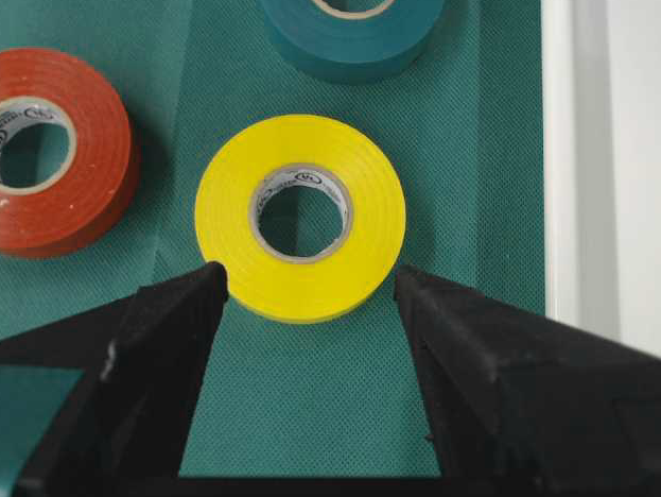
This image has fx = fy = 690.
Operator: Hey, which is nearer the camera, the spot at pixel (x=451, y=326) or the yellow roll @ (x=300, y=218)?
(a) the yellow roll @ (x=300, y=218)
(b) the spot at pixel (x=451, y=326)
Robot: b
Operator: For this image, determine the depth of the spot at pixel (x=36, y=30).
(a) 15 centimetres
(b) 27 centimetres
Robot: b
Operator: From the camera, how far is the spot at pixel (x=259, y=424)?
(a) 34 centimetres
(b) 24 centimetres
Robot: b
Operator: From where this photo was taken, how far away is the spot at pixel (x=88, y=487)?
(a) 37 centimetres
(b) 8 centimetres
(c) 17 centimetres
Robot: b
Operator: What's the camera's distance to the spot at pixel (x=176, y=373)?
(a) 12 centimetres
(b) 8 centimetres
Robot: a
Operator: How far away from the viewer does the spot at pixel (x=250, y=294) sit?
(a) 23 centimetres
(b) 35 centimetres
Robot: a
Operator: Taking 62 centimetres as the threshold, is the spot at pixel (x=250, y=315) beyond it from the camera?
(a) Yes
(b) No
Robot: b
